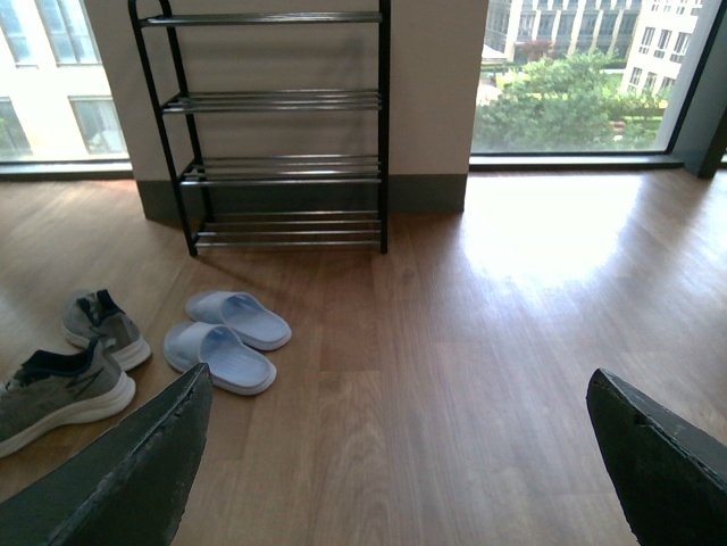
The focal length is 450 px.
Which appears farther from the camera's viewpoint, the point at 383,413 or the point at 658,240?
the point at 658,240

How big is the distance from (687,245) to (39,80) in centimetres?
195.4

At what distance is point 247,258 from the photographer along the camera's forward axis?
1.105m

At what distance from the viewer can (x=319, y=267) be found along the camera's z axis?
1073mm

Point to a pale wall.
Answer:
[427, 91]

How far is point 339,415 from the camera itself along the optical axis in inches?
28.23

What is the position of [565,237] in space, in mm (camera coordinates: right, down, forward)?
(541, -111, 1210)

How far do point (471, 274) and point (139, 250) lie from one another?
82.0cm

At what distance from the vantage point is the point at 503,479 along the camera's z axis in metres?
0.627

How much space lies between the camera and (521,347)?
844 mm

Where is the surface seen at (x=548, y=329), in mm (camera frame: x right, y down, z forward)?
(363, 100, 889)

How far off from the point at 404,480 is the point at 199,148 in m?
0.948

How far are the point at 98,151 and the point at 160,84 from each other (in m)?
0.639

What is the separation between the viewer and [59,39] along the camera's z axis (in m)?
1.344

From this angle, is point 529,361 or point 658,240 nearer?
point 529,361

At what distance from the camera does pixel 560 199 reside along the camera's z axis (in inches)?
55.66

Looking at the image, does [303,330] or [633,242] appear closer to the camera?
[303,330]

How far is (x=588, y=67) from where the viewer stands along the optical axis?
145.9cm
